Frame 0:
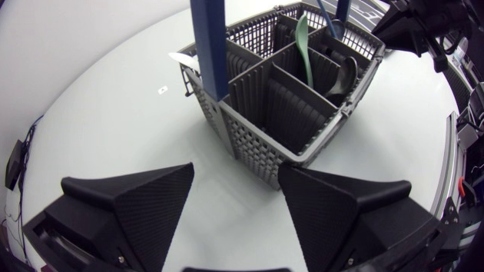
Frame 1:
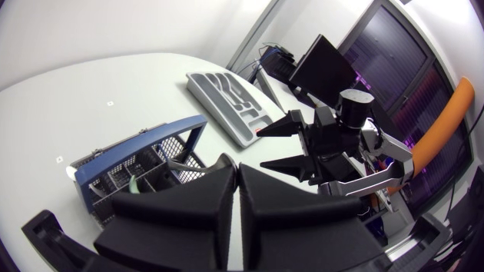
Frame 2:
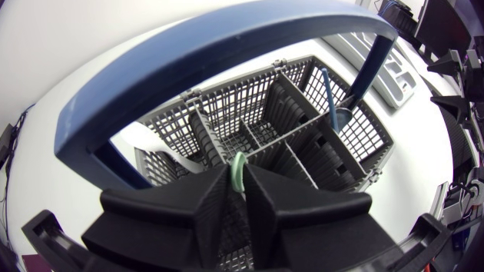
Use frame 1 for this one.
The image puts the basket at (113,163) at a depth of 13.6 centimeters.
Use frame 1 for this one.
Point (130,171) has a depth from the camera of 30.7 centimeters.
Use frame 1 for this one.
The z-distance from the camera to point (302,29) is 180.2 centimeters.
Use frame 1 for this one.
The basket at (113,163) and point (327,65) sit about 145.6 centimeters from each other.
